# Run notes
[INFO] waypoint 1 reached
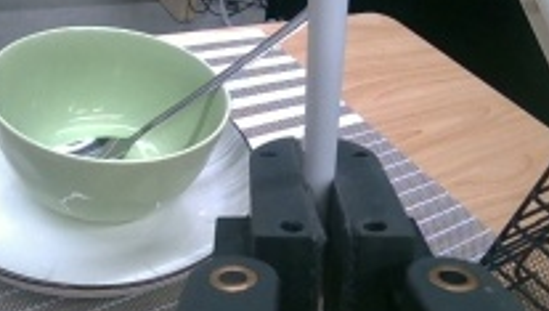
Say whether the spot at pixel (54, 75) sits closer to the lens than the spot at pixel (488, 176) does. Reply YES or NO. YES
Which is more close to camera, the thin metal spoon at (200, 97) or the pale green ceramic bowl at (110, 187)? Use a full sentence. Measured from the camera, the closer of the thin metal spoon at (200, 97) and the pale green ceramic bowl at (110, 187) is the pale green ceramic bowl.
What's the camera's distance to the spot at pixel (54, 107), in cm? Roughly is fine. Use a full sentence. The distance from the camera to the spot at pixel (54, 107) is 32 cm.
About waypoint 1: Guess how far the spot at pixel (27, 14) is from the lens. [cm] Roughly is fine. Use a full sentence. As far as I can tell, the spot at pixel (27, 14) is 151 cm from the camera.
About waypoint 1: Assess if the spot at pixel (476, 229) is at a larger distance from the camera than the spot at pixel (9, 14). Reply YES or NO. NO
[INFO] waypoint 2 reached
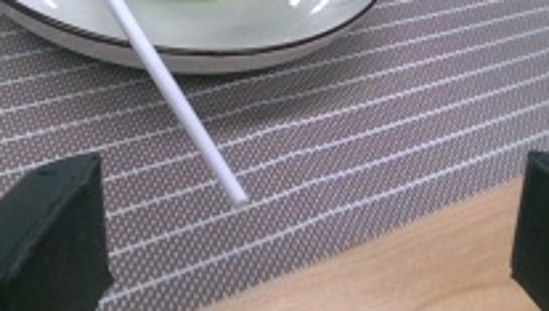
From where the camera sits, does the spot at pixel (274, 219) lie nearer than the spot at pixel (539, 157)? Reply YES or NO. NO
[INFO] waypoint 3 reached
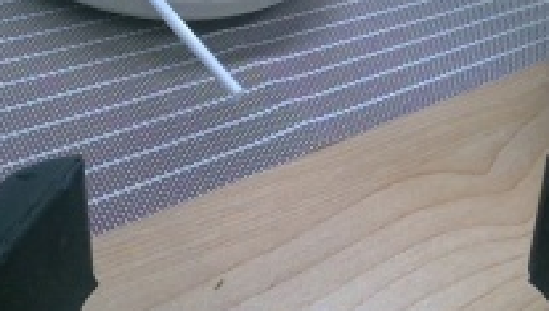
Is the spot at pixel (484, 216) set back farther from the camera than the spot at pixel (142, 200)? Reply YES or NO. YES
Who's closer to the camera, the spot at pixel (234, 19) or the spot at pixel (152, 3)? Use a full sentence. Between the spot at pixel (234, 19) and the spot at pixel (152, 3), the one closer to the camera is the spot at pixel (152, 3).
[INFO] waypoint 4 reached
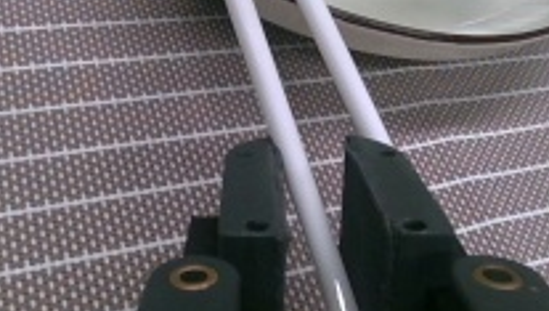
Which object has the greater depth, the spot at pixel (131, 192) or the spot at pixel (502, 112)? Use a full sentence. In this photo, of the spot at pixel (131, 192) and the spot at pixel (502, 112), the more distant one is the spot at pixel (502, 112).
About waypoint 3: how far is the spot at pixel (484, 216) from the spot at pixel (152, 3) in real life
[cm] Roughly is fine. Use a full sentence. The spot at pixel (152, 3) and the spot at pixel (484, 216) sit about 14 cm from each other.
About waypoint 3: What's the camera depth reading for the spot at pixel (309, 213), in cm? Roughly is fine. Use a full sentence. The spot at pixel (309, 213) sits 20 cm from the camera.
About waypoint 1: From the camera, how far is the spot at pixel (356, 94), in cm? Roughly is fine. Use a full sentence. The camera is separated from the spot at pixel (356, 94) by 48 cm.
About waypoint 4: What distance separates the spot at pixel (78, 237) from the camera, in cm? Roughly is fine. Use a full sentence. The distance from the camera to the spot at pixel (78, 237) is 12 cm.
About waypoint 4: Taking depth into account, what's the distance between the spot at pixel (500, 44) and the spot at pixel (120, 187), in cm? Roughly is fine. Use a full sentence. The straight-line distance between the spot at pixel (500, 44) and the spot at pixel (120, 187) is 10 cm.
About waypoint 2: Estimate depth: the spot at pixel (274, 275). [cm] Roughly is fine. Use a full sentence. From the lens, the spot at pixel (274, 275) is about 17 cm away.
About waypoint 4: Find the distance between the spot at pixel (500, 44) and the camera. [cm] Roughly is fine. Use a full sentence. Along the camera's viewing axis, the spot at pixel (500, 44) is 14 cm out.
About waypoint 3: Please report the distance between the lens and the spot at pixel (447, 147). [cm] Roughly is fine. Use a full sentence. From where the picture was taken, the spot at pixel (447, 147) is about 24 cm away.
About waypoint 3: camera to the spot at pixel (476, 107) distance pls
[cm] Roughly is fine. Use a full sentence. From the lens, the spot at pixel (476, 107) is about 26 cm away.
